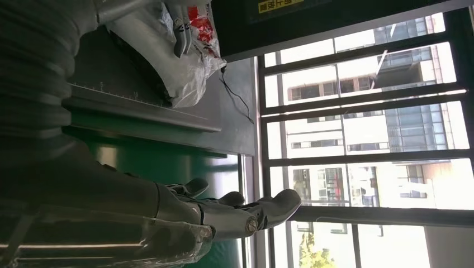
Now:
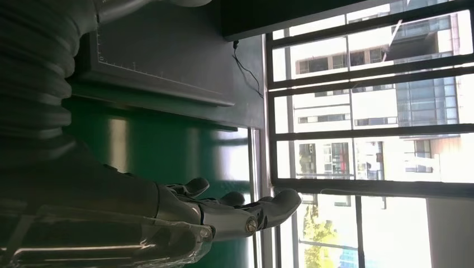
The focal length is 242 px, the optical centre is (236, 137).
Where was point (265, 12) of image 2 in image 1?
[253, 37]
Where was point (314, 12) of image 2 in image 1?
[303, 37]
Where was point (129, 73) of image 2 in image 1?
[101, 94]
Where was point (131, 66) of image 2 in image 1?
[104, 87]
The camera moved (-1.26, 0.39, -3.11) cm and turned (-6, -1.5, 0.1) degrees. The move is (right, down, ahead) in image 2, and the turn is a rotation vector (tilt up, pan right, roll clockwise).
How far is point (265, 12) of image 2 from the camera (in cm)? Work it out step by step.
Same point in image 1: (253, 37)
Lens distortion: small
With the camera's turn undone = (253, 37) rotated by (6, 1.5, -0.1) degrees = (260, 6)
Shift in y = 6 - 12 = -6 px, too small to triangulate
Estimated depth ≈ 50.2 cm
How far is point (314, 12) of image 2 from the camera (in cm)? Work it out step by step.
Same point in image 1: (303, 37)
Lens distortion: small
With the camera's turn undone = (303, 37) rotated by (6, 1.5, -0.1) degrees = (313, 5)
Shift in y = 5 - 12 = -7 px, too small to triangulate
Estimated depth ≈ 46.6 cm
